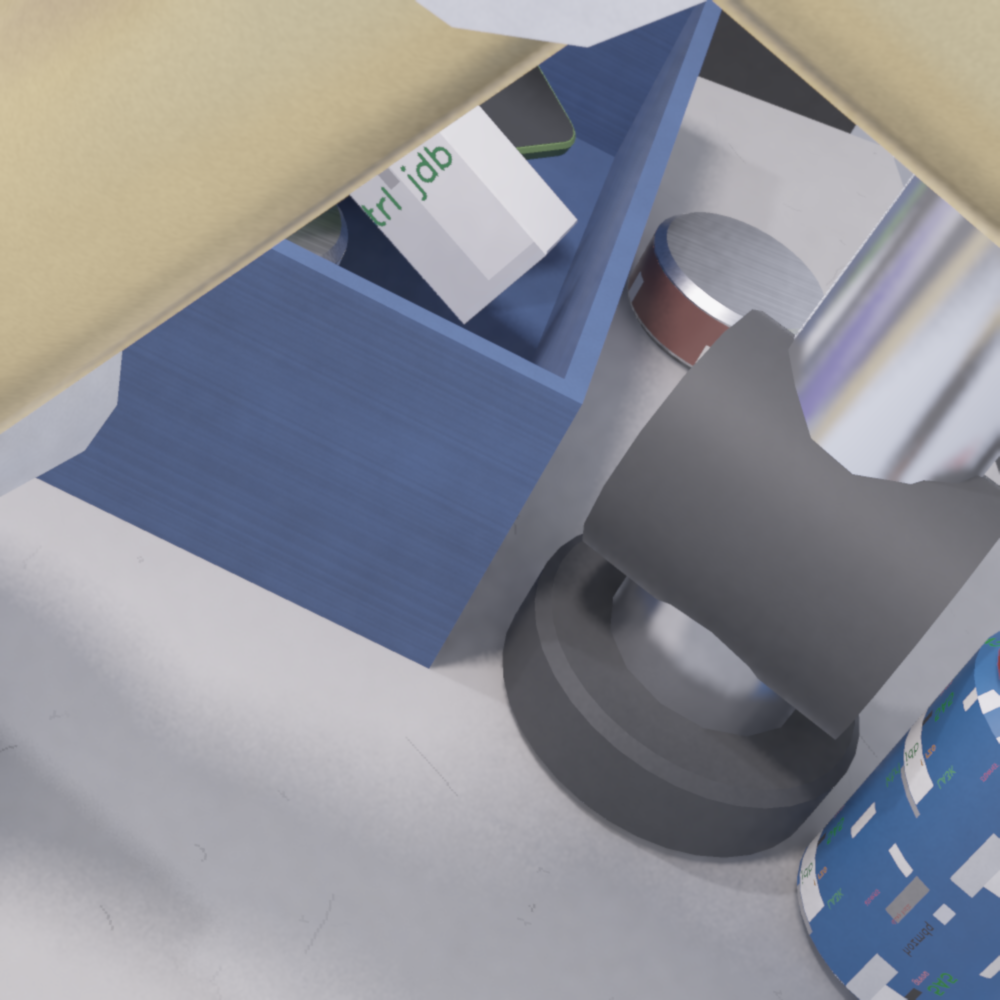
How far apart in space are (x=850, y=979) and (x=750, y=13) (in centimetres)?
37.7

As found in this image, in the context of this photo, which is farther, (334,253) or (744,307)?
(744,307)

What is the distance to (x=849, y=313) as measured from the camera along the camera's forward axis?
1.700ft

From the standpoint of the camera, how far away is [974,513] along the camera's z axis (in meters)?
0.515

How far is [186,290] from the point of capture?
1.033ft

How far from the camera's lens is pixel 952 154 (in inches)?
10.33

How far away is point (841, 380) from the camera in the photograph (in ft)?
1.692

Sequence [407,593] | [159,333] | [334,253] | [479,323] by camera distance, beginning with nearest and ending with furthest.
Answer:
[159,333]
[407,593]
[334,253]
[479,323]

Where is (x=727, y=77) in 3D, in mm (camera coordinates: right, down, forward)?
(136, -252, 1082)

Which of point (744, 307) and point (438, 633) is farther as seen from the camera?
point (744, 307)

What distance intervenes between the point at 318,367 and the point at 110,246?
0.231 metres

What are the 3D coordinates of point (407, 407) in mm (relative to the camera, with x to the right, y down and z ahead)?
(-27, -27, 530)

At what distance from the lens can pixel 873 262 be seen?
519 mm

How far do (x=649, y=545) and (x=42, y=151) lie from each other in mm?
283

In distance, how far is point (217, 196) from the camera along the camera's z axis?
28.5 cm

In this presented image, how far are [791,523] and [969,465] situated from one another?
0.055 meters

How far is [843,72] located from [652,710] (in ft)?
1.101

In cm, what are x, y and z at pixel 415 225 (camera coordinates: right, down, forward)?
(-3.0, -9.9, 65.2)

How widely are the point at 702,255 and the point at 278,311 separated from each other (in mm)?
303

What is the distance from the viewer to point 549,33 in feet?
0.710

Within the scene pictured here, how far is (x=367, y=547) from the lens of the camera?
56.5cm

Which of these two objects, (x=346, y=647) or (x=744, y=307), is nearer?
(x=346, y=647)

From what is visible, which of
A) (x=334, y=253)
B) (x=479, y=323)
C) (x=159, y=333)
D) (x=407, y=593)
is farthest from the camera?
(x=479, y=323)
